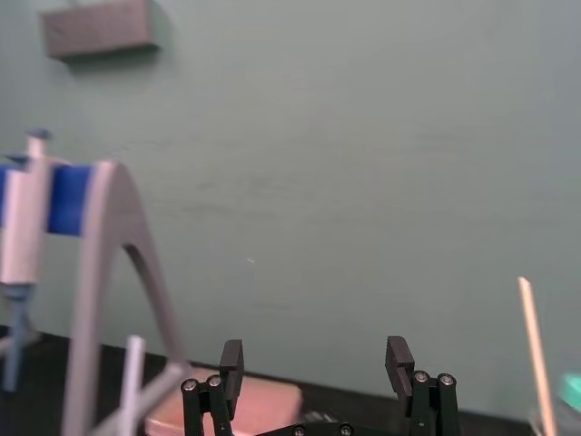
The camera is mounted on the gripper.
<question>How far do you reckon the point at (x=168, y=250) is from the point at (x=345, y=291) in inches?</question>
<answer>15.5</answer>
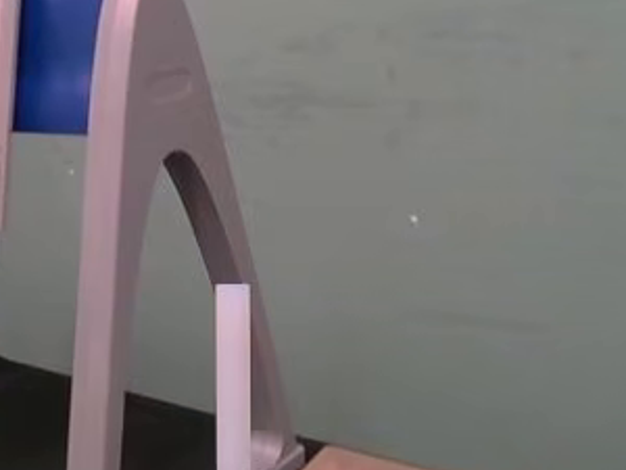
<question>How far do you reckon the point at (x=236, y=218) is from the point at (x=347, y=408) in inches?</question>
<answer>17.8</answer>
